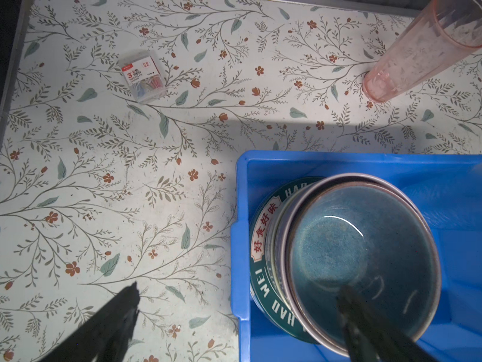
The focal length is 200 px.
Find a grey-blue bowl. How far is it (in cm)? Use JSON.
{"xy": [354, 235], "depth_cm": 24.1}
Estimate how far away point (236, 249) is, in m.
0.220
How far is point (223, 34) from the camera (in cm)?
37.1
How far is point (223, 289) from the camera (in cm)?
30.0
